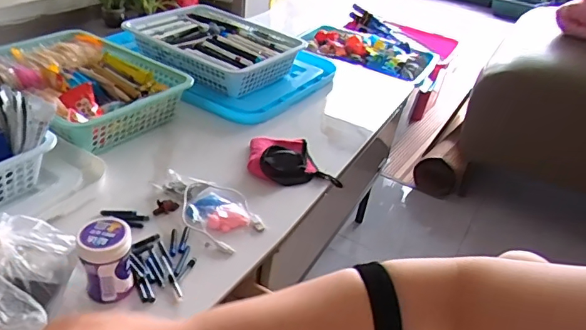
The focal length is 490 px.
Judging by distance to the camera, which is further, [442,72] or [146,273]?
[442,72]

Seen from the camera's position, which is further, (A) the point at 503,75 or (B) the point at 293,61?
(A) the point at 503,75

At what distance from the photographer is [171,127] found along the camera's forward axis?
883mm

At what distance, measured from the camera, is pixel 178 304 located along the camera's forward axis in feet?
1.792

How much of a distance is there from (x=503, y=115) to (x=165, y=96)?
39.97 inches

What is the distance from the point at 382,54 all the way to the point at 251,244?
1172mm

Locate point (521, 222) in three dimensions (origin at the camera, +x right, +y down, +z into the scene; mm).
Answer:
(708, 178, 1505)

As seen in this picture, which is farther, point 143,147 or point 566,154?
point 566,154

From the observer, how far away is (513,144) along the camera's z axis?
1463 millimetres

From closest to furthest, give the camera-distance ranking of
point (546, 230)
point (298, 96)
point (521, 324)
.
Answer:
point (521, 324)
point (298, 96)
point (546, 230)

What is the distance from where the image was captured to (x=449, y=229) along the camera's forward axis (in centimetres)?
153.1

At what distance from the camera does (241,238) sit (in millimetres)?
645

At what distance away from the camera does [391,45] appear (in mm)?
1787

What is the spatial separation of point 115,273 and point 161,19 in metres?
0.786

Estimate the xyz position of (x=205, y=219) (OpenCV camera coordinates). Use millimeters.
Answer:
(-118, 73, 654)

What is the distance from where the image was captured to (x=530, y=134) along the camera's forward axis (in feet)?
4.750

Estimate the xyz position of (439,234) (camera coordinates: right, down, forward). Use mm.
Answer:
(461, 218, 1532)

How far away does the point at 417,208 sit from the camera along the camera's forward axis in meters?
1.546

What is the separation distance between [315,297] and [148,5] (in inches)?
93.92

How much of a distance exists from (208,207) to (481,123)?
1.031m

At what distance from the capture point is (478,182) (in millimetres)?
1521

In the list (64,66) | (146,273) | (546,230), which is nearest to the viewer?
(146,273)

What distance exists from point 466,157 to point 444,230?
0.783ft
